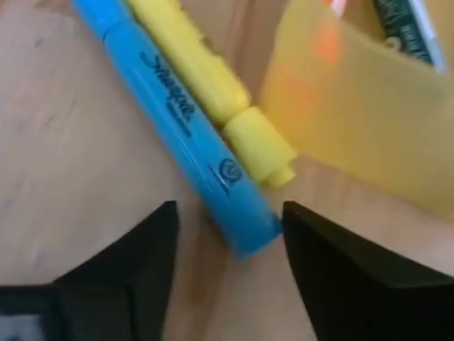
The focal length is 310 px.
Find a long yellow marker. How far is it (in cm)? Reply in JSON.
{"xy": [265, 153], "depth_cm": 10.6}
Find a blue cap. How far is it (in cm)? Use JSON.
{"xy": [103, 9], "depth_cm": 11.2}
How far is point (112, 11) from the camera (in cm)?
11.2
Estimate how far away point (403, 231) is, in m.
0.121
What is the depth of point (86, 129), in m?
0.117
